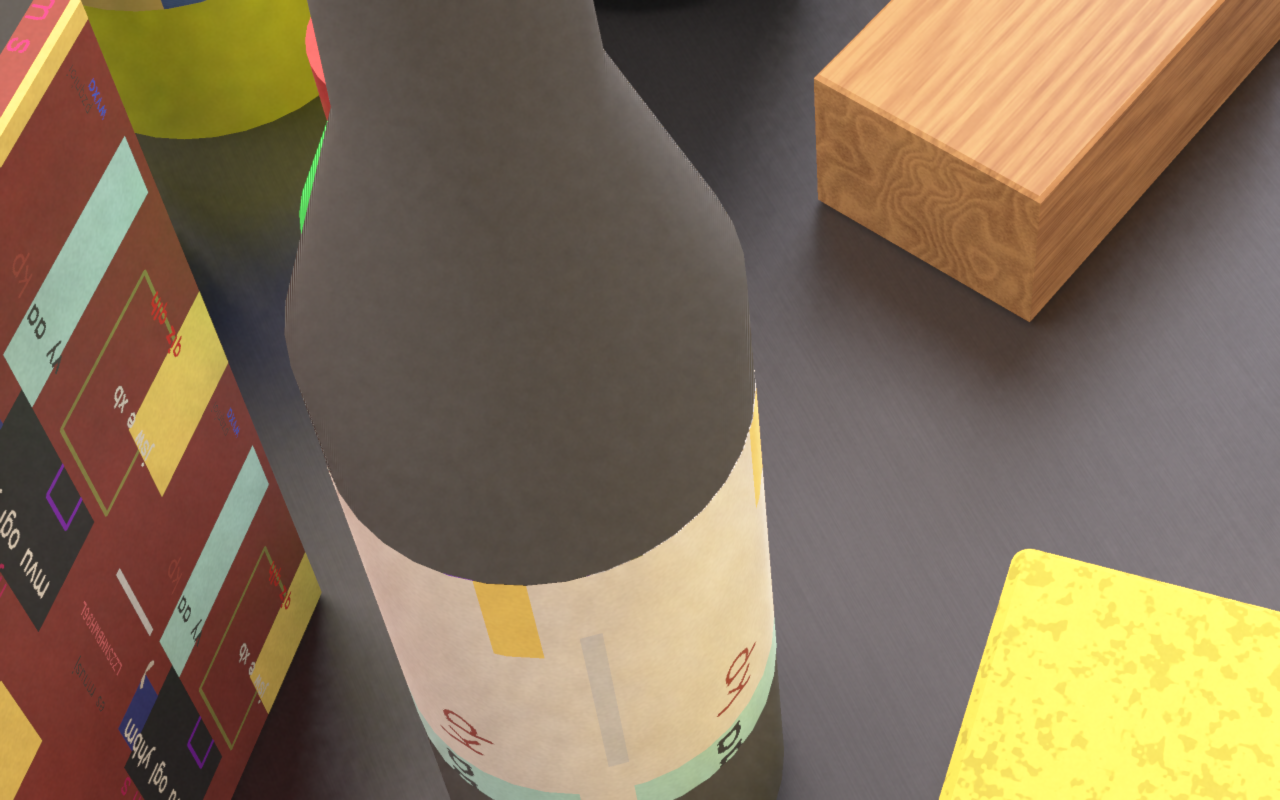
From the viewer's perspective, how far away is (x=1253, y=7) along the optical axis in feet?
1.53

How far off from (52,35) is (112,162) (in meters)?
0.03

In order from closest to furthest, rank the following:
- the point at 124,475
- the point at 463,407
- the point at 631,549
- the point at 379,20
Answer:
1. the point at 379,20
2. the point at 463,407
3. the point at 631,549
4. the point at 124,475

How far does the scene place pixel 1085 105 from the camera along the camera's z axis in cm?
43.7

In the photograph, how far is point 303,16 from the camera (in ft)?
1.60

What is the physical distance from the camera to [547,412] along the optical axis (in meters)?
0.28

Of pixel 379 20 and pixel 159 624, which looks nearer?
pixel 379 20

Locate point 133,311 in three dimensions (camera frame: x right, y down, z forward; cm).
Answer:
(-7.4, -1.3, 33.7)

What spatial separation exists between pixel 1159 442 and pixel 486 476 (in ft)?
0.65

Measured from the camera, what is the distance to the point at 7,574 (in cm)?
31.8

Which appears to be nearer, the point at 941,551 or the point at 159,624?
the point at 159,624

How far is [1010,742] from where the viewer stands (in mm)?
365

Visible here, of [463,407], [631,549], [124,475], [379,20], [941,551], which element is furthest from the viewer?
[941,551]

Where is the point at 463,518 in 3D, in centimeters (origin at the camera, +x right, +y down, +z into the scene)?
(-2.2, 1.5, 28.9)

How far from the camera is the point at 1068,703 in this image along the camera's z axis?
0.37 metres

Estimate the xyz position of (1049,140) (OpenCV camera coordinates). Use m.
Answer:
(0.076, -0.048, 0.433)

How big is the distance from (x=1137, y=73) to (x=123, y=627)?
0.22 m

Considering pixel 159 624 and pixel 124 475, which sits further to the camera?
pixel 159 624

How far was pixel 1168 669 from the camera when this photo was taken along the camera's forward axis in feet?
1.21

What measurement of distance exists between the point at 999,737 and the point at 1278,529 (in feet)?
0.30

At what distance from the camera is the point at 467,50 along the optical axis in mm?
240

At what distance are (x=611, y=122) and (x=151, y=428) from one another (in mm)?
117

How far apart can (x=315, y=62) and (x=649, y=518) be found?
9.0 centimetres
